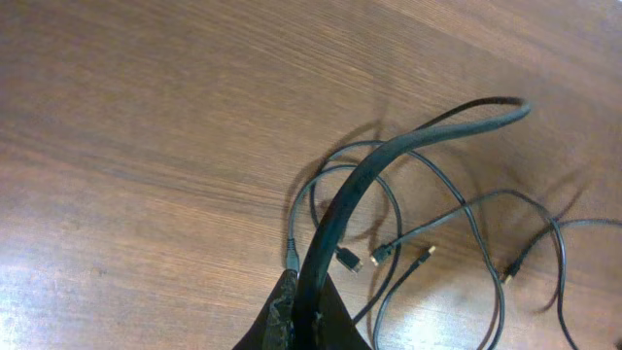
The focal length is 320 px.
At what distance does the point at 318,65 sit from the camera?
0.354 meters

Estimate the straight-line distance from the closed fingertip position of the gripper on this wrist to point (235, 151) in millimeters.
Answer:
262

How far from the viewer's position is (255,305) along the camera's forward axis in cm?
34.8

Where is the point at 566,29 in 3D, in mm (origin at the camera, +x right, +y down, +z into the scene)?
(352, -202, 432)

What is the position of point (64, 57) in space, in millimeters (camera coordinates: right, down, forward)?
(-235, -112, 297)

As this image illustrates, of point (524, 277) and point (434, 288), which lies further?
point (524, 277)

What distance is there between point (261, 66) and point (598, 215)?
0.521 metres

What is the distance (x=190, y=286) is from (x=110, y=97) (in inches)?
8.14

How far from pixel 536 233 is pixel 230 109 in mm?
438

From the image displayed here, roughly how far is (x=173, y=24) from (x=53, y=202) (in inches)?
8.24

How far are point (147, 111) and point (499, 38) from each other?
1.428 ft

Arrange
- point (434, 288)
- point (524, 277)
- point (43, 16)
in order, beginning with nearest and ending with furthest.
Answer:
point (43, 16) < point (434, 288) < point (524, 277)

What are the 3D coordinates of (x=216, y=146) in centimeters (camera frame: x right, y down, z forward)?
(-10.1, -3.1, 33.2)

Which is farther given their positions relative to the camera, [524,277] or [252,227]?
[524,277]

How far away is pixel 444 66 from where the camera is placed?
1.283 ft

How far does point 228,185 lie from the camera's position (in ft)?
1.104

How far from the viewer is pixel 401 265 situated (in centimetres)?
38.8

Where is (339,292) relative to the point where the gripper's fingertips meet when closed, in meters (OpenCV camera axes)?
(0.033, 0.103, 0.276)

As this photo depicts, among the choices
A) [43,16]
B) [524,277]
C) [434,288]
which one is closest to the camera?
[43,16]

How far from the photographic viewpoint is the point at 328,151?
1.183 feet

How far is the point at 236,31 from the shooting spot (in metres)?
0.332

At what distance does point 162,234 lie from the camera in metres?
0.323

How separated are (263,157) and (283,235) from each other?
0.295 feet

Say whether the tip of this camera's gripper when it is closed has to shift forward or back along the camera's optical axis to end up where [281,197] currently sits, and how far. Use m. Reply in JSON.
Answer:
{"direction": "forward", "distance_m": 0.255}

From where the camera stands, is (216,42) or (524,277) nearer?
(216,42)

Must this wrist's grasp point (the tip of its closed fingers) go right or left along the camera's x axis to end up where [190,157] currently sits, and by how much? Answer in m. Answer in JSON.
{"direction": "left", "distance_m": 0.125}

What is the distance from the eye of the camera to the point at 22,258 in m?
0.295
